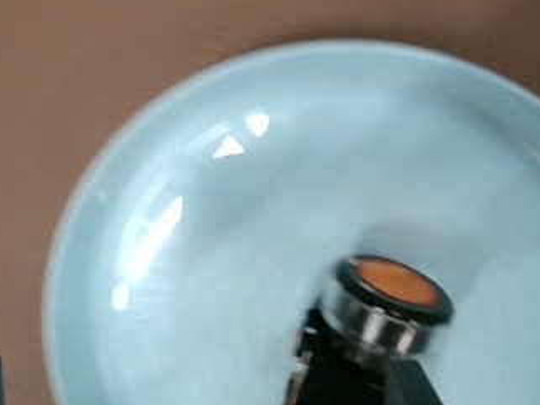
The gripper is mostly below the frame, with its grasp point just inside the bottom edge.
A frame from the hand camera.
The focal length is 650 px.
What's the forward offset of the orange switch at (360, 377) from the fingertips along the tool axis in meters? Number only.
0.018
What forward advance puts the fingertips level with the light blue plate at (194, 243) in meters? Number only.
0.042
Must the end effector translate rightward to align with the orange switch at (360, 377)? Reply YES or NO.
YES
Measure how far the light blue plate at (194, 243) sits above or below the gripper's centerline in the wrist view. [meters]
0.029 up
